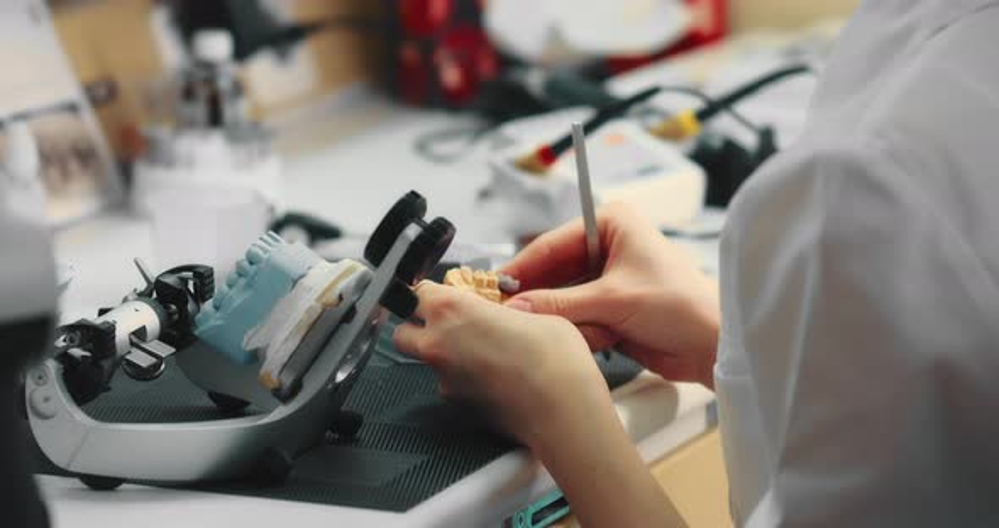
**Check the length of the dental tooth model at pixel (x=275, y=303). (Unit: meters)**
0.069 meters

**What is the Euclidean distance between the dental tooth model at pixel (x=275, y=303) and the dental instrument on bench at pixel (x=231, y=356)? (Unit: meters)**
0.036 meters

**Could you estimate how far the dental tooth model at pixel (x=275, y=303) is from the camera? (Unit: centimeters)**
78.3 centimeters

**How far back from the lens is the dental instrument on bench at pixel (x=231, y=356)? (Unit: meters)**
0.799 meters

